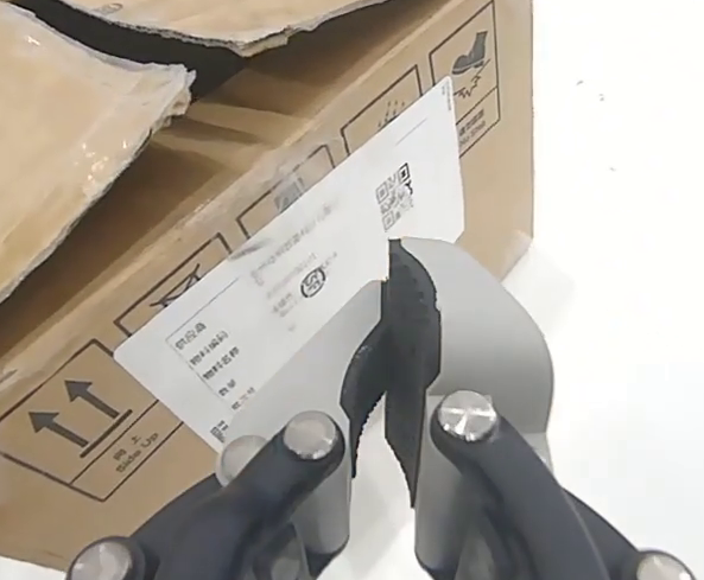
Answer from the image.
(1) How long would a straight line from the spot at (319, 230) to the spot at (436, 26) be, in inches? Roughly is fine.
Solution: 3 inches
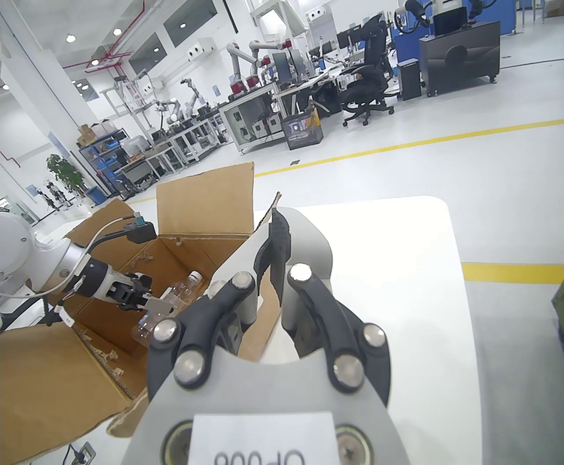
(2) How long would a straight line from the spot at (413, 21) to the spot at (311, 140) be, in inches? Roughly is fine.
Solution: 92 inches
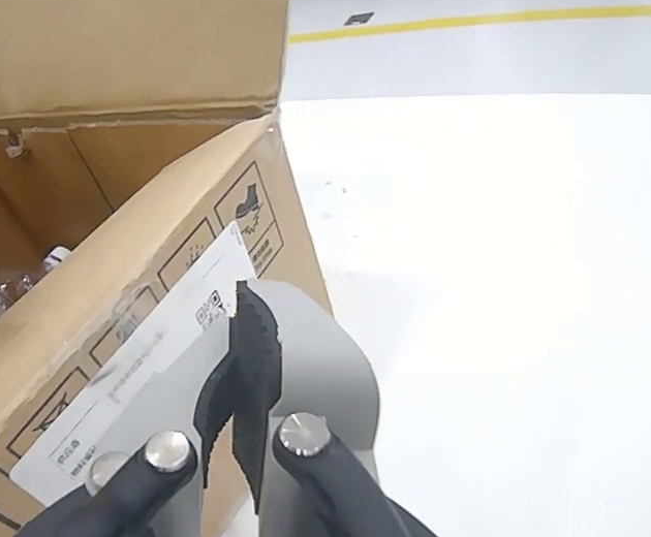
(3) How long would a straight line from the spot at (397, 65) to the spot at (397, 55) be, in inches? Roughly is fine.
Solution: 3 inches
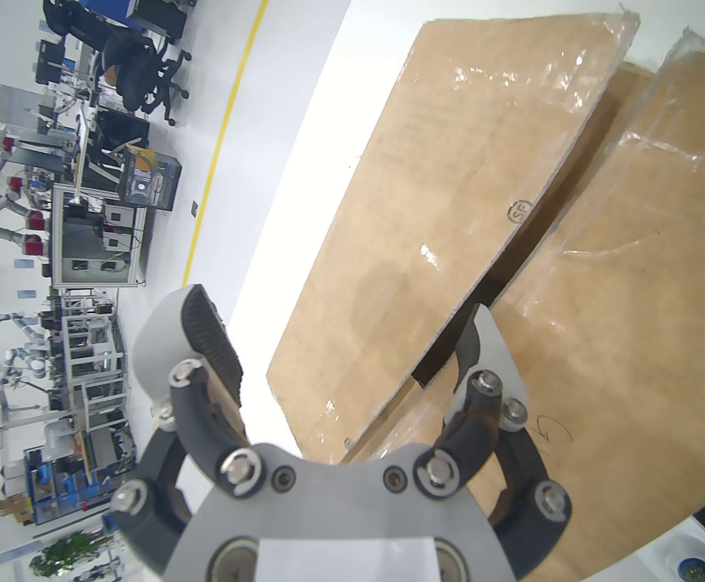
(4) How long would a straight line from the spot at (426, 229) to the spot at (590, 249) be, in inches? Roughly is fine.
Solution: 3 inches
